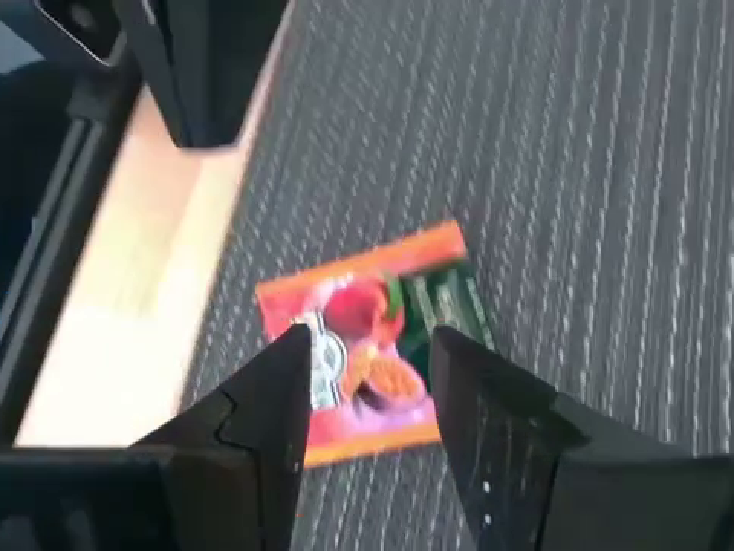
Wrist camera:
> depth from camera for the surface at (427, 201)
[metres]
0.178m or so.
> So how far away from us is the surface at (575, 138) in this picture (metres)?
0.173m from the camera.
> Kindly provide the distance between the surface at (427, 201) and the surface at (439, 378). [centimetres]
Somewhere around 9.0cm.
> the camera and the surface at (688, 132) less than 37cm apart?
yes
